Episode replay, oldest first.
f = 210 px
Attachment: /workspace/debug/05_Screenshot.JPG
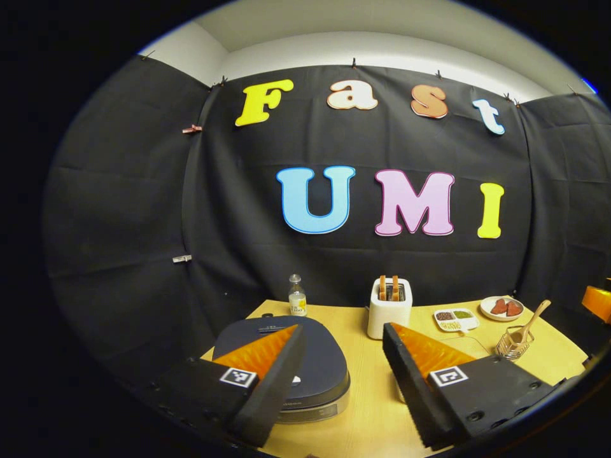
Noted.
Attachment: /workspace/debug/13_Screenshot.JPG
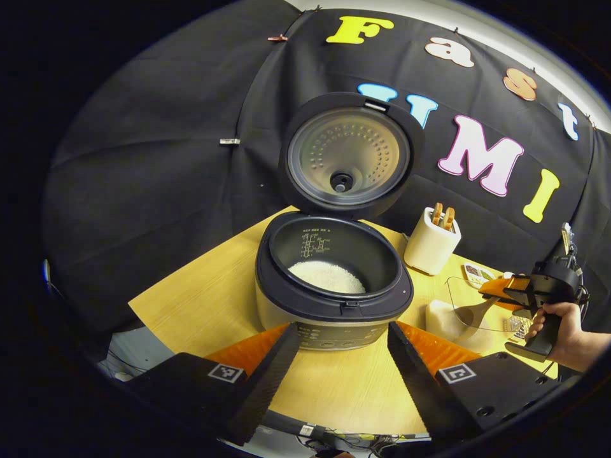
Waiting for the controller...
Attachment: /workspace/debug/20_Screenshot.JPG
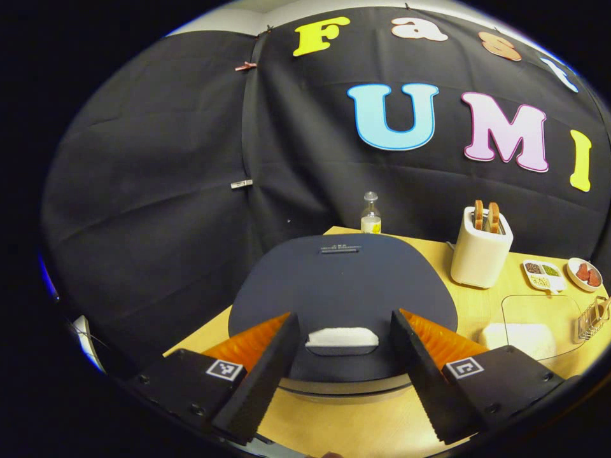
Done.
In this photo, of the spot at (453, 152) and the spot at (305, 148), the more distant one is the spot at (305, 148).
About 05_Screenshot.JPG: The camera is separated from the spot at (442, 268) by 27.3 inches.
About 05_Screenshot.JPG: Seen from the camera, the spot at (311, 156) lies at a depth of 32.0 inches.
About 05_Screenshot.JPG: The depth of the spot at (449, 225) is 26.8 inches.
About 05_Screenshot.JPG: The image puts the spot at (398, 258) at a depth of 29.2 inches.
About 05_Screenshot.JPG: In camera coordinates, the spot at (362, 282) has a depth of 30.5 inches.
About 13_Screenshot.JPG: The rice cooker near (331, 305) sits 8.2 inches from the camera.
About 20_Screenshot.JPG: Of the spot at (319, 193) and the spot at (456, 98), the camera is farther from the spot at (319, 193).
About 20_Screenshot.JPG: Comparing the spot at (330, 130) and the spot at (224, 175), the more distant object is the spot at (224, 175).
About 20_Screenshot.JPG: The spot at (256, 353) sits 3.7 inches from the camera.
